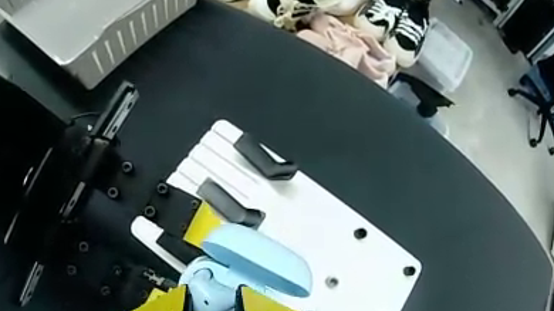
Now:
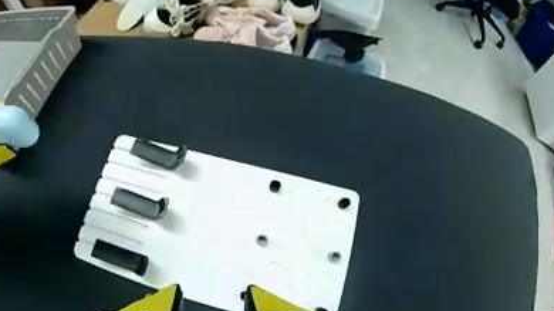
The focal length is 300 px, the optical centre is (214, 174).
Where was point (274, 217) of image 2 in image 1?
[350, 264]
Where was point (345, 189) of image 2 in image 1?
[413, 257]
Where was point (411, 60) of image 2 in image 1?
[470, 132]
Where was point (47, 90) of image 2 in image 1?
[147, 35]
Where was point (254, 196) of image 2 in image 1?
[340, 237]
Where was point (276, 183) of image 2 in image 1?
[362, 231]
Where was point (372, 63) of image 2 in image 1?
[439, 123]
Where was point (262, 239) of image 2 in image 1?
[333, 281]
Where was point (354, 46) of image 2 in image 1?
[428, 100]
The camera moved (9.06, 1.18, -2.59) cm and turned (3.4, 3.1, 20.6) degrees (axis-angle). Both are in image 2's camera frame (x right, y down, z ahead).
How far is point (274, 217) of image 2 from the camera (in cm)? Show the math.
Match in image 1: (350, 264)
Lens distortion: too large to triangulate
Depth by eye ~ 31.5 cm
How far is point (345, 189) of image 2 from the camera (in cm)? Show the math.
Match in image 1: (413, 257)
Lens distortion: too large to triangulate
Depth by eye ~ 31.9 cm
